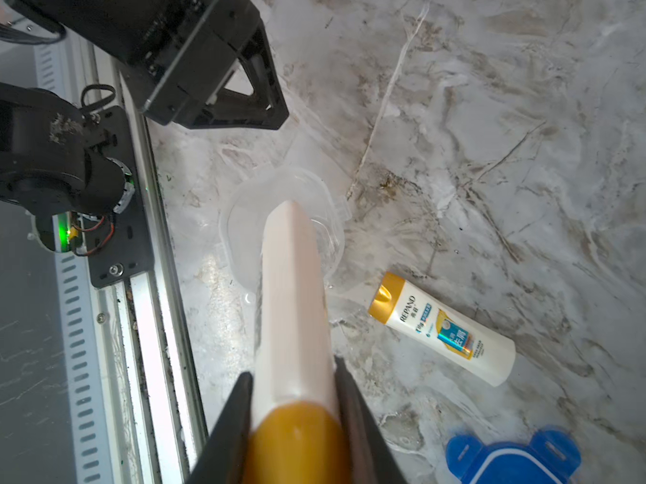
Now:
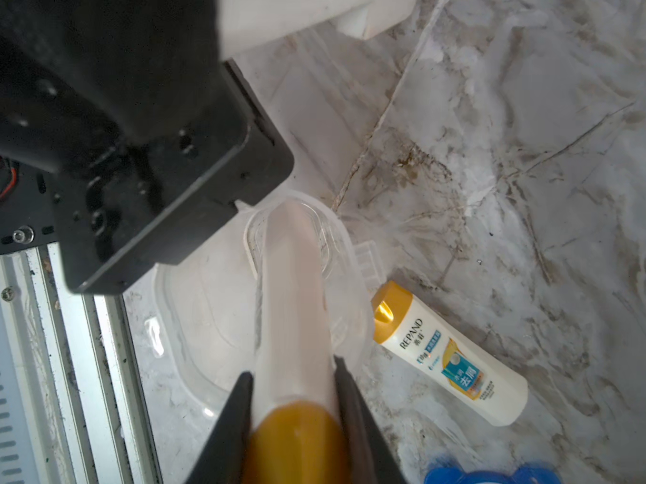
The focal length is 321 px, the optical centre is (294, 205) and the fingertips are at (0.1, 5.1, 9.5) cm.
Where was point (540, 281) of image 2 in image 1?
[509, 260]
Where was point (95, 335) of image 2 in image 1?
[163, 348]
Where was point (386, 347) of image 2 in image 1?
[391, 326]
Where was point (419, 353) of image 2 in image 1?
[417, 323]
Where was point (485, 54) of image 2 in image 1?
[429, 106]
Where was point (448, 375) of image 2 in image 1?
[443, 339]
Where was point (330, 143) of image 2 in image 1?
[329, 179]
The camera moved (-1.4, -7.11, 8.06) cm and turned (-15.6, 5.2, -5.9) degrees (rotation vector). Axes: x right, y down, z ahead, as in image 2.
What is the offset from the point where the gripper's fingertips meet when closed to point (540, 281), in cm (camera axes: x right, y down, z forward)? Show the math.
In image 1: (509, 260)
Lens distortion: small
With the camera's turn undone = (509, 260) rotated by (15.6, -5.2, 5.9) degrees = (464, 190)
Disparity in y = 190 - 281 = -91 px
Pixels from centre = 190 - 205 = -15 px
Depth = (focal length × move down - pixels from centre × move ahead) / disparity = (321 × (-7.11) - (-15) × 8.06) / (-91) = (-2282.31 - (-120.9)) / (-91) = -2161.41 / (-91) = 23.8 cm
Right of the camera ≈ 18.3 cm
Down from the camera ≈ 5.2 cm
From the fingertips = (right, down, depth) - fingertips = (18.3, 5.2, 23.8) - (0.1, 5.1, 9.5) = (18.2, 0.1, 14.3) cm
Between the fingers? no
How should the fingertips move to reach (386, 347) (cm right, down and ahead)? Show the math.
In image 1: (391, 326)
Lens distortion: small
With the camera's turn undone = (391, 326) rotated by (15.6, -5.2, 5.9) degrees = (347, 239)
Disparity in y = 239 - 347 = -108 px
Pixels from centre = 239 - 205 = 34 px
Depth = (focal length × move down - pixels from centre × move ahead) / disparity = (321 × (-7.11) - 34 × 8.06) / (-108) = (-2282.31 - 274.04) / (-108) = -2556.35 / (-108) = 23.7 cm
Right of the camera ≈ 6.8 cm
Down from the camera ≈ 9.7 cm
From the fingertips = (right, down, depth) - fingertips = (6.8, 9.7, 23.7) - (0.1, 5.1, 9.5) = (6.7, 4.6, 14.2) cm
Between the fingers? no
